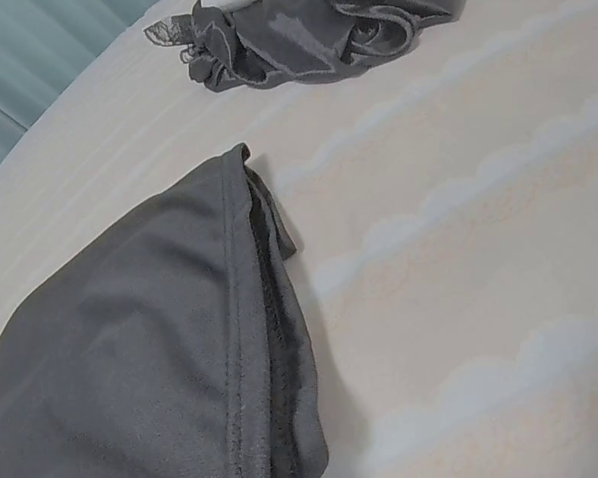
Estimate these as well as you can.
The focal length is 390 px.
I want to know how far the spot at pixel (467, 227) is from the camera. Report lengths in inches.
5.9 inches, roughly.

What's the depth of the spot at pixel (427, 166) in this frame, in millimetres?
The spot at pixel (427, 166) sits about 180 millimetres away.

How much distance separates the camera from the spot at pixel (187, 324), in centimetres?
Somewhere near 16.0 centimetres.

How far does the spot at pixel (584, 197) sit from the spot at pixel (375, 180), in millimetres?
Roughly 90 millimetres.

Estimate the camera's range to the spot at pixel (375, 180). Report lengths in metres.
Maybe 0.190 metres.

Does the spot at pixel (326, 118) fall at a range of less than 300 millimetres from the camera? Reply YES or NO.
YES

